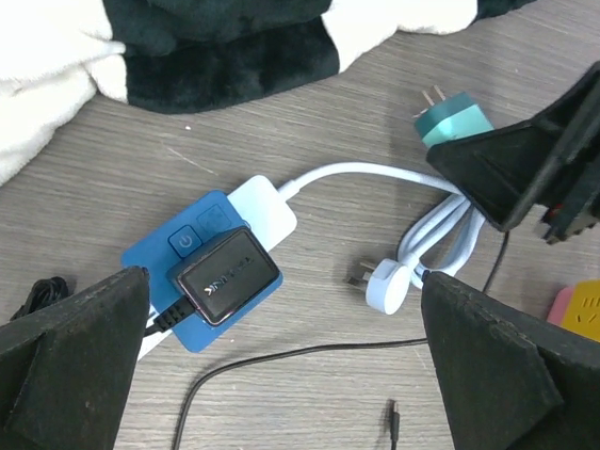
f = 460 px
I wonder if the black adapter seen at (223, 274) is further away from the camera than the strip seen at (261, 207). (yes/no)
no
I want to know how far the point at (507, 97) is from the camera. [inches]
approx. 16.1 inches
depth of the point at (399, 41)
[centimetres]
approx. 37.5 centimetres
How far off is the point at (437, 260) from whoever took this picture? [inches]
approx. 14.4 inches
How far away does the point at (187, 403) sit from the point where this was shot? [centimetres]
approx. 29.0 centimetres
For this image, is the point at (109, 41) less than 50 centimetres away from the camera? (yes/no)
yes
